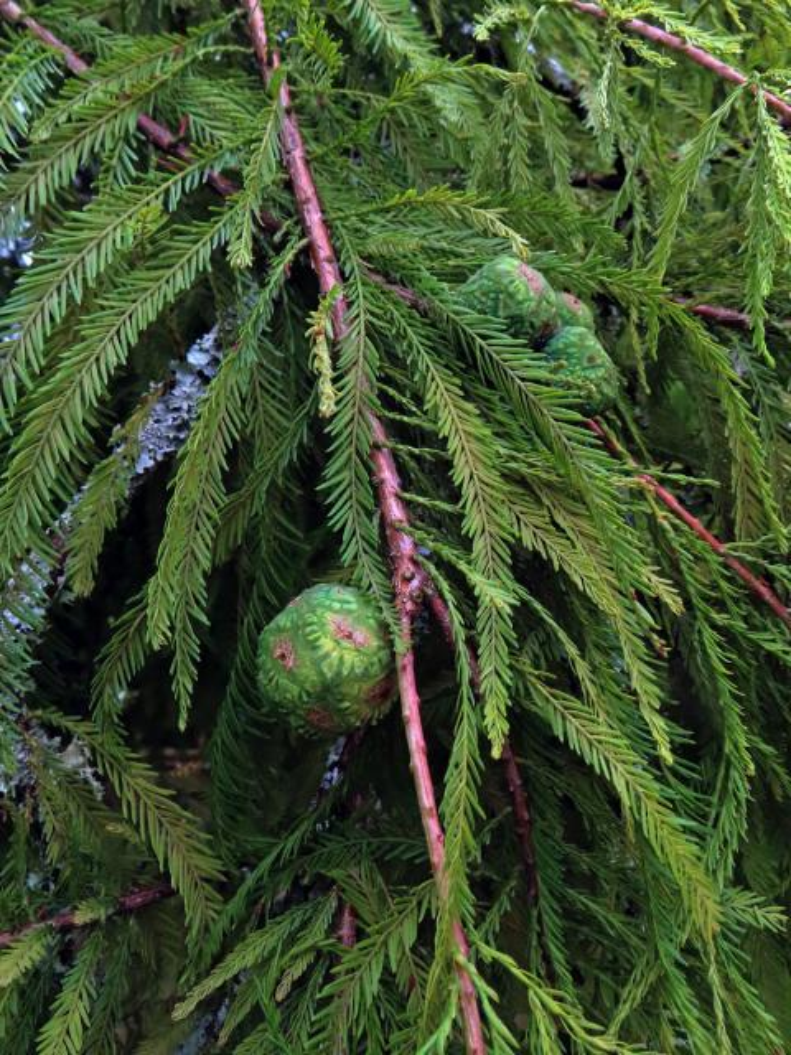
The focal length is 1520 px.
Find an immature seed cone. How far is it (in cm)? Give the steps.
Position in the image: (327, 661)
Edge pixels: (320, 734), (333, 586)
Apparent span = sqrt((333 - 320)**2 + (734 - 586)**2) = 149 px
Actual span ~ 2.6 cm
Distance = focal length * actual span / apparent span = 1520 * 2.6 / 149 = 26.5 cm
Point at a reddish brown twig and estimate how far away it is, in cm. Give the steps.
Position in the image: (505, 759)
Edge pixels: (429, 584), (538, 890)
Apparent span = sqrt((538 - 429)**2 + (890 - 584)**2) = 325 px
Actual span ~ 6.2 cm
Distance = focal length * actual span / apparent span = 1520 * 6.2 / 325 = 29.0 cm
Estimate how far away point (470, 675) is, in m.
0.267
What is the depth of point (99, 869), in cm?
32.6
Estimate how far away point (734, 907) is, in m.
0.283
